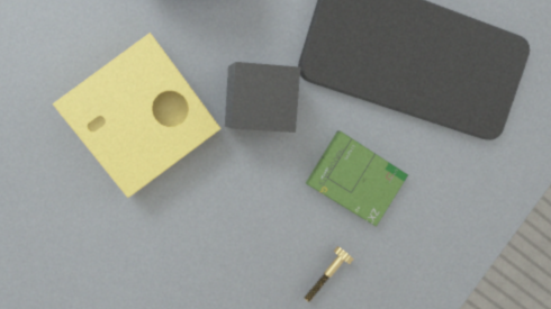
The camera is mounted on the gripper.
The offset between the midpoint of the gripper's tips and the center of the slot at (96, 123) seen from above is 60 mm.
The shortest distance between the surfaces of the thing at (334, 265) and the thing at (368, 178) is 25 mm.
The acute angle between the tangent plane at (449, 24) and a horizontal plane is 0 degrees.
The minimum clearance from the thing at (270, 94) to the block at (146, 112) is 5 mm.
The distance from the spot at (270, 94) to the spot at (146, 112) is 75 mm.
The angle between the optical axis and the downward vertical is 12 degrees.
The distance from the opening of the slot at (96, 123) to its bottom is 5 mm.
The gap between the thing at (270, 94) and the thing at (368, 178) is 33 mm.
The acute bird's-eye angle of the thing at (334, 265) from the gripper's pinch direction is 51 degrees.
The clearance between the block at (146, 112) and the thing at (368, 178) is 71 mm.
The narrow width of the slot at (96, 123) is 6 mm.
